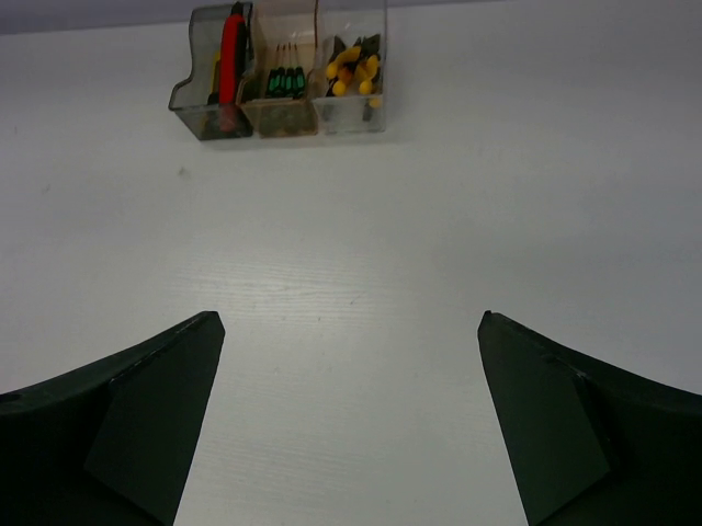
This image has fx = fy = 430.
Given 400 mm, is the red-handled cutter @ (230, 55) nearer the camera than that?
No.

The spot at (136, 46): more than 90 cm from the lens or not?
No.

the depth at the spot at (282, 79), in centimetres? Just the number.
53.9

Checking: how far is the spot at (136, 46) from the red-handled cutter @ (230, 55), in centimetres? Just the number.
22.0

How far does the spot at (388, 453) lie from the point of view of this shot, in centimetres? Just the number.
37.4

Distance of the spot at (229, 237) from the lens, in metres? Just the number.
0.481

